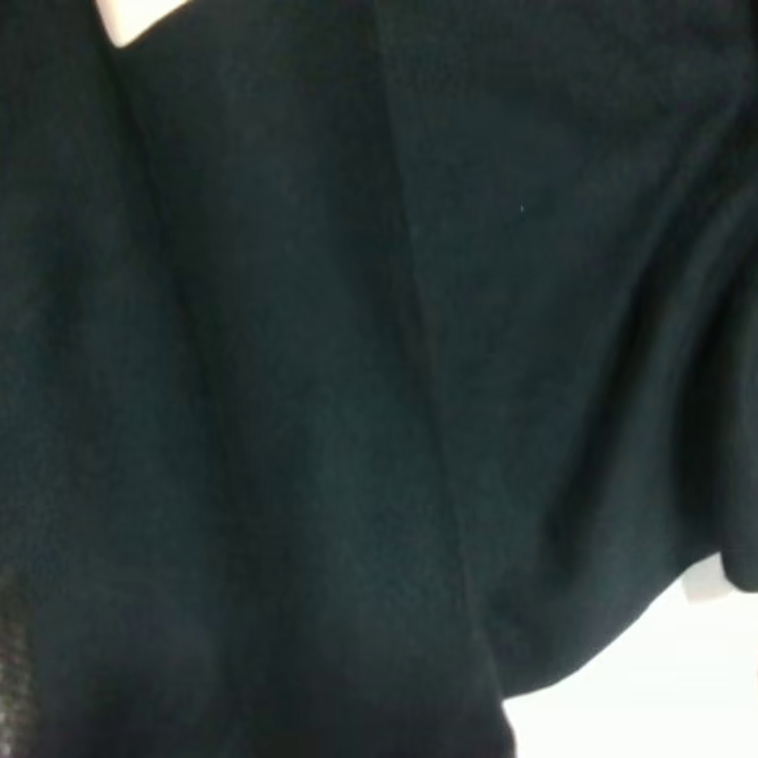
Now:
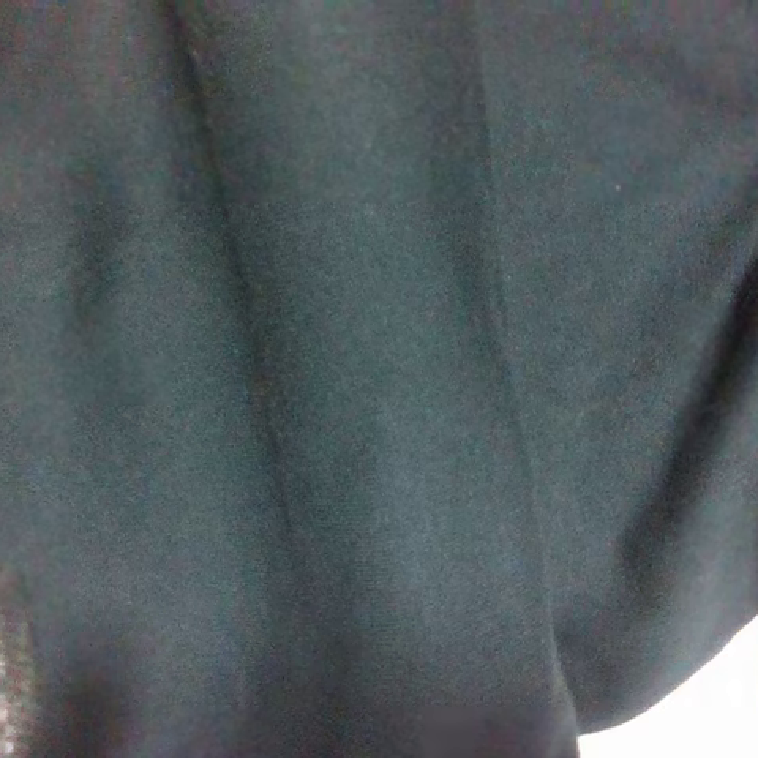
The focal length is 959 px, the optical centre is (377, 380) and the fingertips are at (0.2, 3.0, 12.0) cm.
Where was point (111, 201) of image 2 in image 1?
[75, 243]
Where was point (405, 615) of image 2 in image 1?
[346, 593]
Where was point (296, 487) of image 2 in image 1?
[246, 485]
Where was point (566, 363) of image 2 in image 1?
[486, 365]
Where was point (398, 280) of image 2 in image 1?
[317, 302]
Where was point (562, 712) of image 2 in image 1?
[487, 688]
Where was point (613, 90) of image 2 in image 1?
[514, 125]
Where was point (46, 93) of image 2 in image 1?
[15, 154]
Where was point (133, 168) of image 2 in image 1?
[93, 214]
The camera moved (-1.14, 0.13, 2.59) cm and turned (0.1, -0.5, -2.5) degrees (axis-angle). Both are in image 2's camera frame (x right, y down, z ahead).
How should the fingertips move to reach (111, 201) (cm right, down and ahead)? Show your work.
Match in image 1: (75, 243)
Lens distortion: small
Corrected for the turn = (75, 243) rotated by (-0.1, 0.5, 2.5) degrees = (90, 232)
Parallax in y = 232 - 201 = 31 px
Pixels from centre = 232 - 380 = -148 px
Depth = (focal length * move down - pixels from centre * move ahead) / parallax = (959 * 0.13 - (-148) * 2.59) / 31 = (124.67 - (-383.32)) / 31 = 507.99 / 31 = 16.4 cm
Right of the camera = (x - centre x) * depth / focal length = (111 - 377) * 16.4 / 959 = -4.5 cm
Down from the camera = (y - centre y) * depth / focal length = (201 - 380) * 16.4 / 959 = -3.1 cm
Offset = (right, down, depth) - fingertips = (-4.5, -3.1, 16.4) - (0.2, 3.0, 12.0) = (-4.7, -6.1, 4.4) cm
If I closed now, would that point be between the fingertips? no
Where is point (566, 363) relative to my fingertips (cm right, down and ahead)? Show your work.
Match in image 1: (486, 365)
Lens distortion: small
Corrected for the turn = (486, 365) rotated by (-0.1, 0.5, 2.5) degrees = (495, 372)
Parallax in x = 495 - 566 = -71 px
Pixels from centre = 495 - 377 = 118 px
Depth = (focal length * move right - pixels from centre * move ahead) / parallax = (959 * (-1.14) - 118 * 2.59) / (-71) = (-1093.26 - 305.62) / (-71) = -1398.88 / (-71) = 19.7 cm
Right of the camera = (x - centre x) * depth / focal length = (566 - 377) * 19.7 / 959 = 3.9 cm
Down from the camera = (y - centre y) * depth / focal length = (363 - 380) * 19.7 / 959 = -0.3 cm
Offset = (right, down, depth) - fingertips = (3.9, -0.3, 19.7) - (0.2, 3.0, 12.0) = (3.7, -3.3, 7.7) cm
If I closed now, would that point be between the fingertips? no
